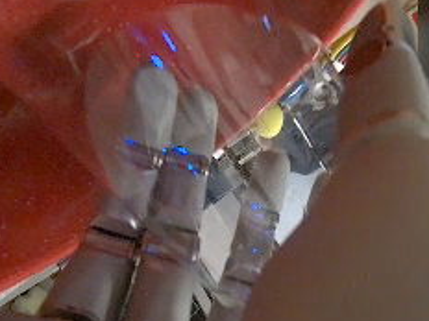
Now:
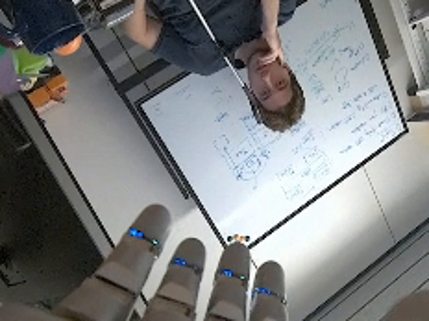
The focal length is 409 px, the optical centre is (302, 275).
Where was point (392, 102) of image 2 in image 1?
out of view
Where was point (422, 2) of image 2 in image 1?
out of view
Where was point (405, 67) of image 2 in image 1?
out of view
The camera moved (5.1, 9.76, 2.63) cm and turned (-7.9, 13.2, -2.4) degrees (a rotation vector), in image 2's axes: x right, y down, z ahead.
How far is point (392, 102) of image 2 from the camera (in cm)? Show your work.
In image 1: out of view, so can't triangulate
Depth ≈ 218.4 cm
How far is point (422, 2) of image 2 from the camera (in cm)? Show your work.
In image 1: out of view, so can't triangulate
Depth ≈ 216.4 cm
